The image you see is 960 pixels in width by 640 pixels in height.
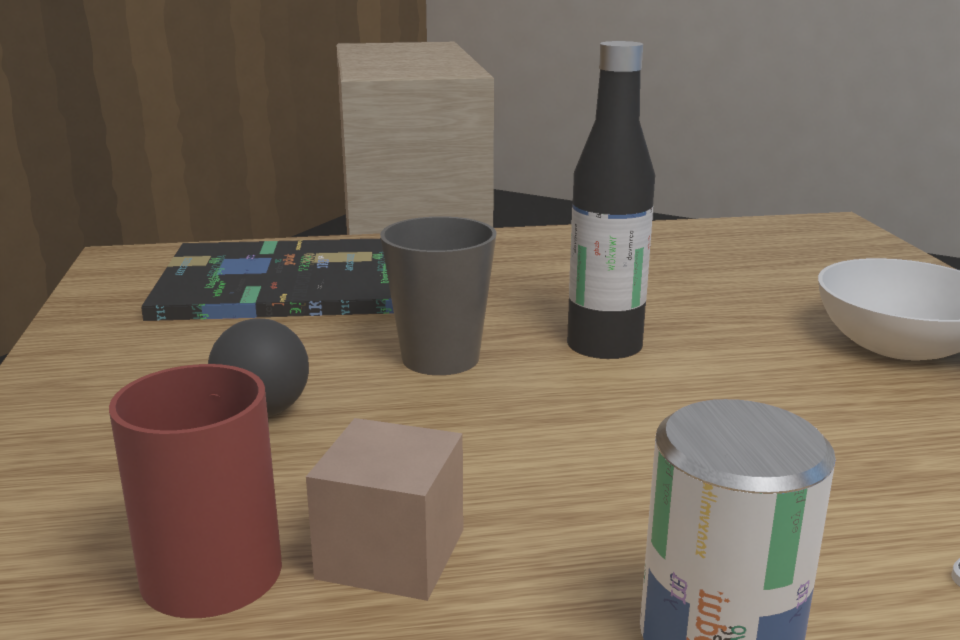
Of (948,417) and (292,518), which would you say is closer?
(292,518)

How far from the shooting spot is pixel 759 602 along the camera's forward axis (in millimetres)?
392

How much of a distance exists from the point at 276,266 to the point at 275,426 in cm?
28.4

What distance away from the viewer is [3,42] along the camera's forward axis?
270.4 cm

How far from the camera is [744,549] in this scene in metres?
0.38

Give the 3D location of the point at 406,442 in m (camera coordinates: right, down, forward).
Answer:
(-0.038, 0.064, 0.494)

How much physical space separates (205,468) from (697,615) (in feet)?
0.74

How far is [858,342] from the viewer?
731mm

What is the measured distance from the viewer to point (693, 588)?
399 mm

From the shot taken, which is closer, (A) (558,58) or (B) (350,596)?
(B) (350,596)

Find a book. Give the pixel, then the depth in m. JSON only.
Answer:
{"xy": [272, 280], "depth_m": 0.851}

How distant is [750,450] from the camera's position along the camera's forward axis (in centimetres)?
39.2

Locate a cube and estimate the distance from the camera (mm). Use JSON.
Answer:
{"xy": [386, 507], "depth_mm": 457}

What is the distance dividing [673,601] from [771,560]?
0.05m

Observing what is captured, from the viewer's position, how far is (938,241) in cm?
375.4

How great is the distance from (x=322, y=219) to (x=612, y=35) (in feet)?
4.89

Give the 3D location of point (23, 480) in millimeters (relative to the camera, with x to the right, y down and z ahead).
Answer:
(-275, 97, 573)

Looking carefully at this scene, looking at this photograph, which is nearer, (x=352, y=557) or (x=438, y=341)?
(x=352, y=557)

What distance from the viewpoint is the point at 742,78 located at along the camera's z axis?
3.91 metres
